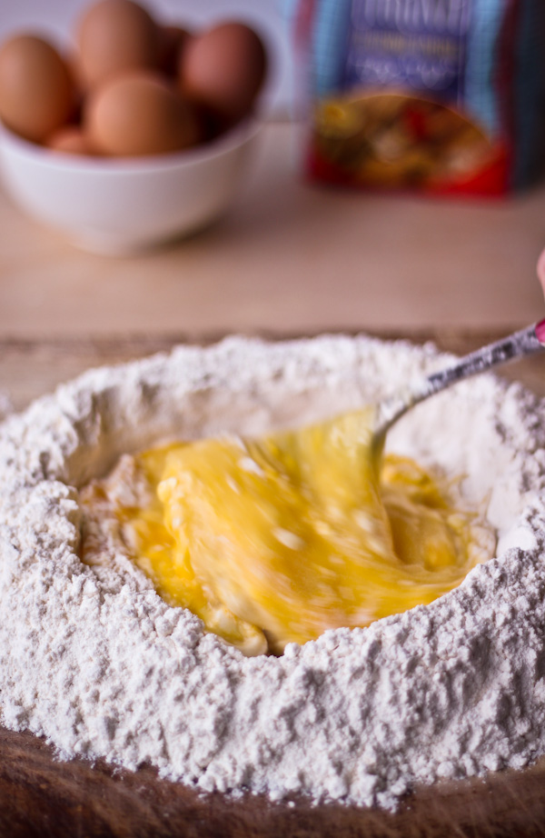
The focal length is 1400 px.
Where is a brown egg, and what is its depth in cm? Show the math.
Location: (139, 116)
Opposite edges: (84, 111), (197, 123)
Span in pixels = sqrt((197 - 84)**2 + (123 - 111)**2) = 114 px
Physical span ~ 5.1 cm
Depth = focal length * physical span / span in pixels = 1400 * 5.1 / 114 = 62.6 cm
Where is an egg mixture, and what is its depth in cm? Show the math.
Location: (292, 532)
Opposite edges: (85, 506), (492, 543)
Span in pixels = sqrt((492 - 85)**2 + (543 - 506)**2) = 409 px
Physical span ~ 13.6 cm
Depth = focal length * physical span / span in pixels = 1400 * 13.6 / 409 = 46.6 cm
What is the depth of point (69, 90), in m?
0.643
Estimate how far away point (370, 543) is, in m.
0.458
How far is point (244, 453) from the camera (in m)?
0.483
